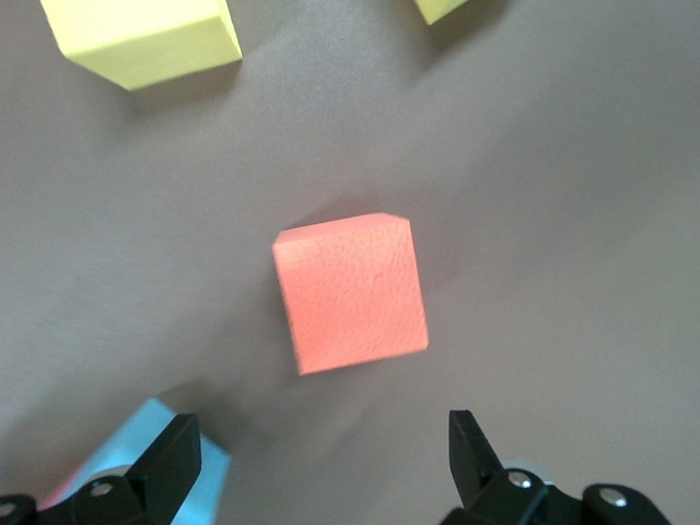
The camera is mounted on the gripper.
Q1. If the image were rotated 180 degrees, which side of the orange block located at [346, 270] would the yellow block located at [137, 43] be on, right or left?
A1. Right.

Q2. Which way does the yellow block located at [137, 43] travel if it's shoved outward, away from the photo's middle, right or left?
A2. Left.

